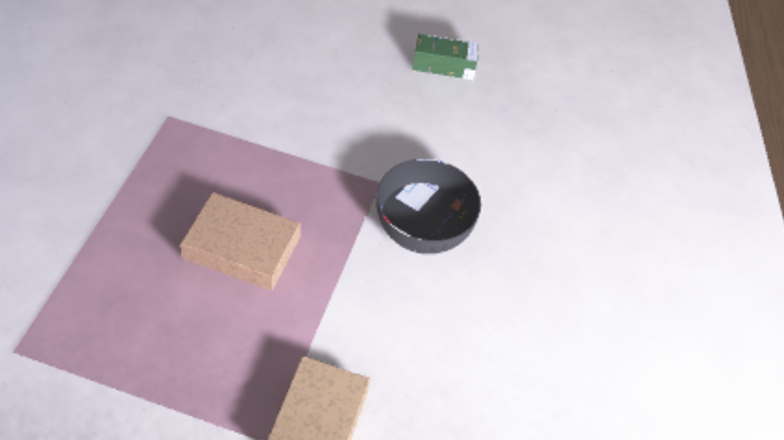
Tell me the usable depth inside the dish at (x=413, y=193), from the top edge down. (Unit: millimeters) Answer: 29 mm.
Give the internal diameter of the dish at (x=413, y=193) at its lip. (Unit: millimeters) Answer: 97 mm.
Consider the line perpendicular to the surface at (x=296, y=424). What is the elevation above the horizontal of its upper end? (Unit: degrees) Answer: 90°.
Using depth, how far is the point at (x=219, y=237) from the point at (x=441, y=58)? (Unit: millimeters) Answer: 331 mm.
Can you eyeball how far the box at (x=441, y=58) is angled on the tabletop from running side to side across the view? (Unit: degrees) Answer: 7°.
